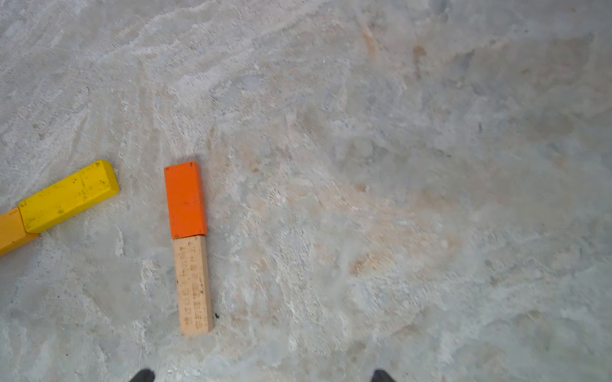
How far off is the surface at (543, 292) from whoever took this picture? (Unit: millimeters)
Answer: 256mm
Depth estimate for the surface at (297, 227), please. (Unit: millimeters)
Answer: 260mm
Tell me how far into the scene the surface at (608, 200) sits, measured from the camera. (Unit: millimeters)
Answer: 270mm
